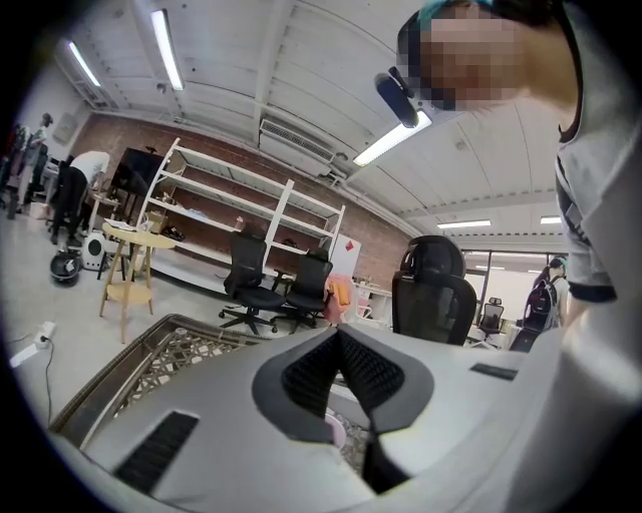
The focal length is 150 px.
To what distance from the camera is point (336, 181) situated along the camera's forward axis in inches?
105.83

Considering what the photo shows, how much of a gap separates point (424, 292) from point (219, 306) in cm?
195.1

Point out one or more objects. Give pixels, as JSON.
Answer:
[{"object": "cup", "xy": [336, 431]}]

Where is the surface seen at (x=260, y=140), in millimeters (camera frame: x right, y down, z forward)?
(-1066, -1731, 1914)

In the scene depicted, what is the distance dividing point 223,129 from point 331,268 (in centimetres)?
315.9

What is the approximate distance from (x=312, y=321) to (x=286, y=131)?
262.3 cm

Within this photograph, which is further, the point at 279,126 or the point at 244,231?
the point at 279,126

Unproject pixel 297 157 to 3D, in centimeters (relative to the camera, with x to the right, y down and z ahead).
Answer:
(-51.5, -153.2, 219.2)

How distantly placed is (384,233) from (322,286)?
2224 millimetres

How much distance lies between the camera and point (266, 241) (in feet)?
6.250

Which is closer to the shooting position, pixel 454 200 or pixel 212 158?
pixel 212 158

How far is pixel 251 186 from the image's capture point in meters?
2.211

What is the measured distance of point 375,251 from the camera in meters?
3.317

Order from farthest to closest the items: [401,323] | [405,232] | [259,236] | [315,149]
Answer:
1. [405,232]
2. [315,149]
3. [259,236]
4. [401,323]

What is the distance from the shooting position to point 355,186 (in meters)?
3.111

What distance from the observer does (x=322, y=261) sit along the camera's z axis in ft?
6.722

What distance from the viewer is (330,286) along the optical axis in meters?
2.008

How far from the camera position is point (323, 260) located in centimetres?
206.0
